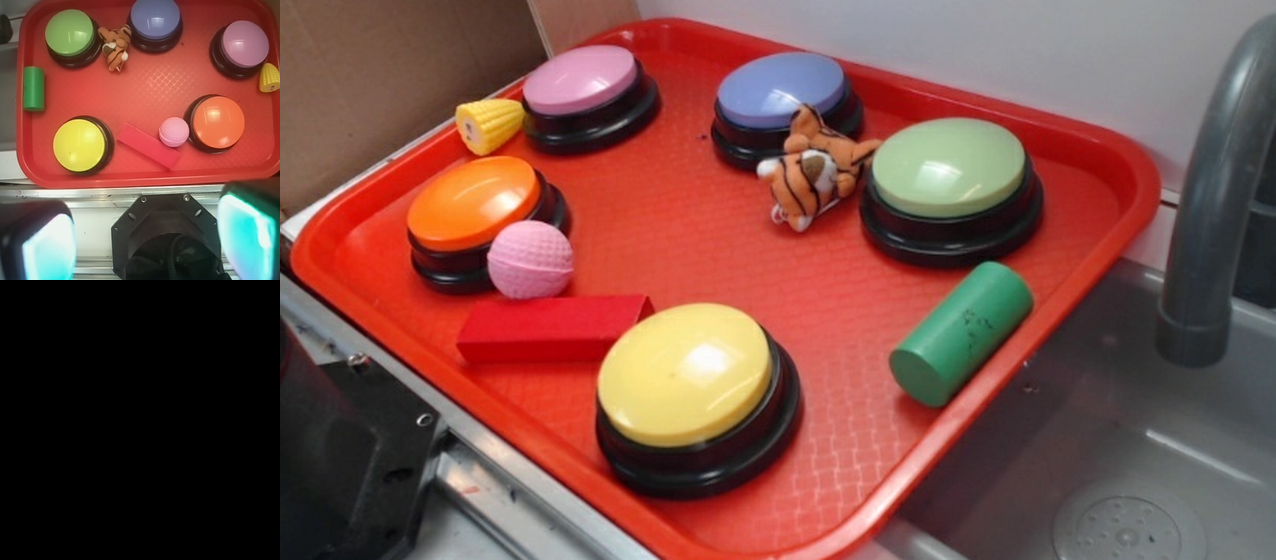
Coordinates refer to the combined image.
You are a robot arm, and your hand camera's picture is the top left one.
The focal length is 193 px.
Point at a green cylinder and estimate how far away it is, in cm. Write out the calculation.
Pixel: (34, 89)
Edge pixels: (33, 66), (33, 110)
Size in pixels = 110 - 66 = 44 px
Real size: about 6.3 cm
Distance = focal length * real size / size in pixels = 193 * 6.3 / 44 = 27.6 cm
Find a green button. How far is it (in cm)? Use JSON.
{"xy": [69, 33], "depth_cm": 25.7}
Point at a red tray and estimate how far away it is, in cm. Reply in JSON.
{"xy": [146, 174], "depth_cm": 28.0}
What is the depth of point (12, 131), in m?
0.286
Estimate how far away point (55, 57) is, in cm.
27.5
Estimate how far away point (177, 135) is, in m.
0.256
